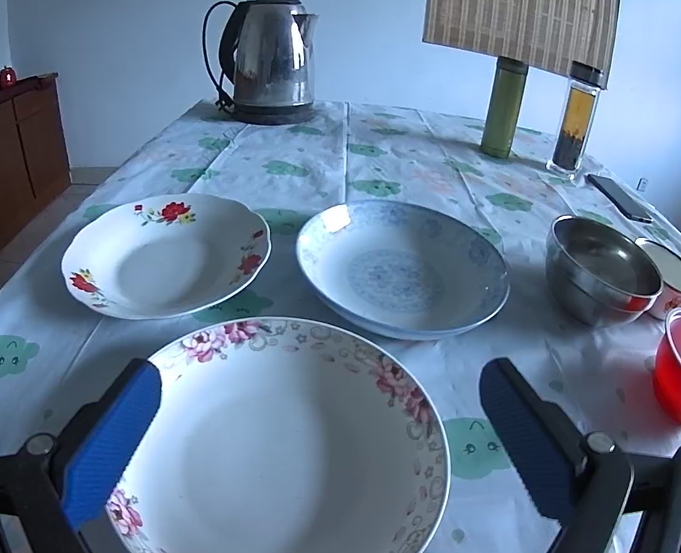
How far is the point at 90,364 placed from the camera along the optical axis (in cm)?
21.8

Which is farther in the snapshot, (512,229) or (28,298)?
(512,229)

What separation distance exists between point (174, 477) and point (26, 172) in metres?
2.307

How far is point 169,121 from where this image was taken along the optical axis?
6.191 feet

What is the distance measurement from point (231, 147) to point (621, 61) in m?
2.379

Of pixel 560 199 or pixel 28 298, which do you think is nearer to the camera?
pixel 28 298

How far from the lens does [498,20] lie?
5.120 ft

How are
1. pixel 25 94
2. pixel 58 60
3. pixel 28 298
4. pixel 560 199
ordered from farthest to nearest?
1. pixel 58 60
2. pixel 25 94
3. pixel 560 199
4. pixel 28 298

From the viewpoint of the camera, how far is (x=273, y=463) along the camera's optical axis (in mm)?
188

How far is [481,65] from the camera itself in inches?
66.69

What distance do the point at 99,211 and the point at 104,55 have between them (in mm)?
2004

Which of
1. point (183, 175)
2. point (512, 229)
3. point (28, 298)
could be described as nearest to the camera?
point (28, 298)

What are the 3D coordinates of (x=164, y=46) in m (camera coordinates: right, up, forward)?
(-0.923, 1.210, 1.617)

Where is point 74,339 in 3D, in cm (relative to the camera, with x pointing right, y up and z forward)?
(-19.4, -5.0, 23.2)

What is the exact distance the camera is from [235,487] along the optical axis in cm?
17.3

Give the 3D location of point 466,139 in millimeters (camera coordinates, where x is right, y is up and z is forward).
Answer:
(252, 266, 700)

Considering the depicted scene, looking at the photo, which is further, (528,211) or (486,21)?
(486,21)

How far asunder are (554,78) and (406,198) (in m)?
1.949

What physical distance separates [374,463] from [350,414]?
0.114 feet

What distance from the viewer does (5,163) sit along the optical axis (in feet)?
4.594

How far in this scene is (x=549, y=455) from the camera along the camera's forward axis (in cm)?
7.0

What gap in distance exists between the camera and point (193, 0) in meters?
1.475

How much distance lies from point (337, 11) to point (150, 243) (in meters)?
1.758
